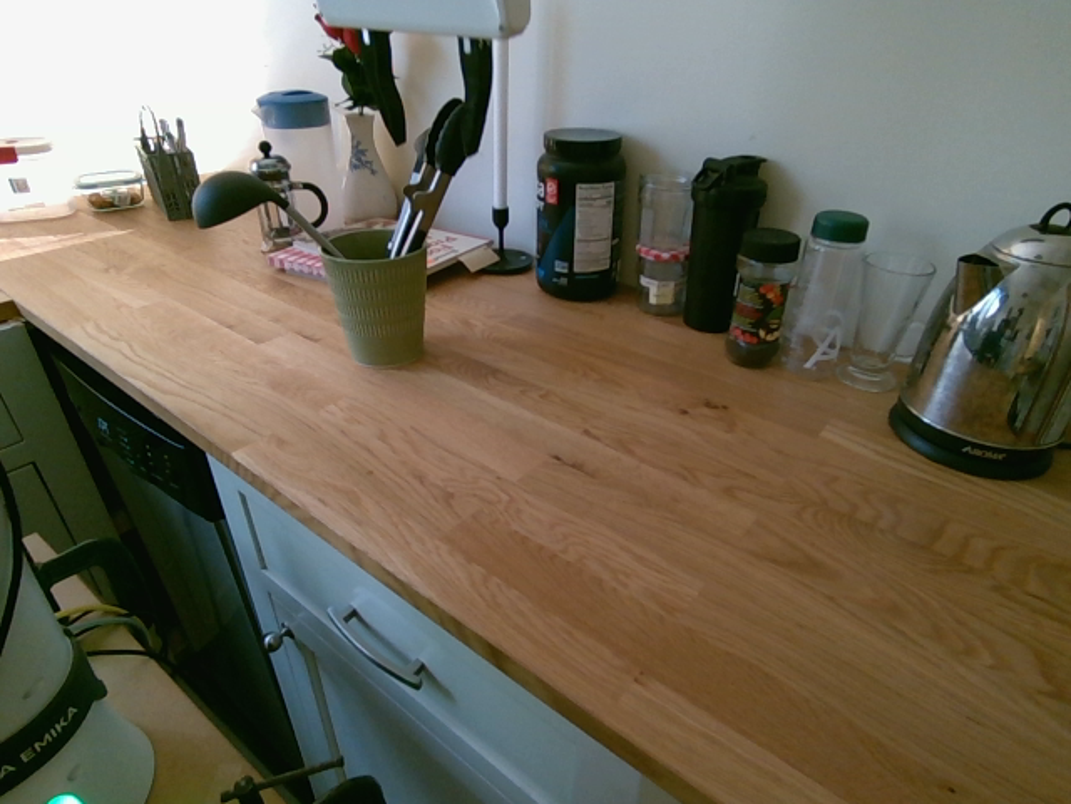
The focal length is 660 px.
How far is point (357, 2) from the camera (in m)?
0.56
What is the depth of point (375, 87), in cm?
60.1
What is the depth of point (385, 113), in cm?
61.0
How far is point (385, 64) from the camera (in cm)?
58.6
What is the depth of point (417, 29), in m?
0.54
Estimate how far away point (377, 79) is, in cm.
59.5
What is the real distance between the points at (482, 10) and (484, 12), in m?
0.002
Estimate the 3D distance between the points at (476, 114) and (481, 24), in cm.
7.5
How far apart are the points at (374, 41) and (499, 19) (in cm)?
13.9
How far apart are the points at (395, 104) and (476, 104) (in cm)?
9.4
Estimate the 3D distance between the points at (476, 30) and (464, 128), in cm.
8.0
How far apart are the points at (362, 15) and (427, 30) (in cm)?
6.8
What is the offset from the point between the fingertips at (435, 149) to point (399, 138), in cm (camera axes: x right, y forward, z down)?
-3.6, 1.0, -1.5
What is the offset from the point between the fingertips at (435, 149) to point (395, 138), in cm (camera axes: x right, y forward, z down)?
-3.9, 0.6, -1.3
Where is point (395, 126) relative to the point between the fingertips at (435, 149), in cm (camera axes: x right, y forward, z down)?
-3.8, 0.2, -2.2
